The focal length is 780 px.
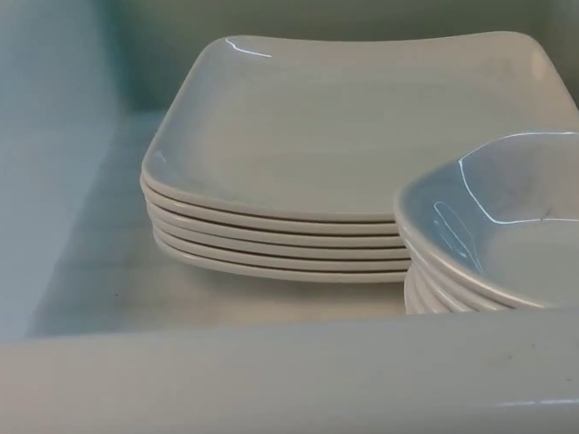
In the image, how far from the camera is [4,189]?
0.39 m

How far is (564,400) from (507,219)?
0.563 feet

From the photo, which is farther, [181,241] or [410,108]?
[410,108]

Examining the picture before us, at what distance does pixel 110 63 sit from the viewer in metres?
0.58

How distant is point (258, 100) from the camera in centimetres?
48.6

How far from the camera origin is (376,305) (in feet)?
1.24

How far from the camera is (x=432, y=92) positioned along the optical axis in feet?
1.61

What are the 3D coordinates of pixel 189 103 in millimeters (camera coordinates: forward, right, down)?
(477, -59, -67)

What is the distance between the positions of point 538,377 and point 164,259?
0.32 meters

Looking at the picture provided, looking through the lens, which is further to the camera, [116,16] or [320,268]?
[116,16]

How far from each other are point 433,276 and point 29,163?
10.45 inches

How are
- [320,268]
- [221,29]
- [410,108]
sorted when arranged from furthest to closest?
[221,29] > [410,108] > [320,268]

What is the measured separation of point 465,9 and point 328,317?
0.30 meters

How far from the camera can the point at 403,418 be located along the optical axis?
0.13 m

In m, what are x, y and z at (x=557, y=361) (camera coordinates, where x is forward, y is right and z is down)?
(0.136, 0.048, 0.026)

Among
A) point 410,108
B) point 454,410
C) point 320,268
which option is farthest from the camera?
point 410,108

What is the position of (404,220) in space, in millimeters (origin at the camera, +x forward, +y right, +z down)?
(245, 37, 1)

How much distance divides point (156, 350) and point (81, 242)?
0.32 metres

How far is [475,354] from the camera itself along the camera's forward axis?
0.14m

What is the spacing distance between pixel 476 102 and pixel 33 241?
0.27 m

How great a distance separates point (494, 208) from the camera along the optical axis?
0.959ft

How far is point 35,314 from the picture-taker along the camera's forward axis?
1.297ft

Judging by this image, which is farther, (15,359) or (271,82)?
(271,82)
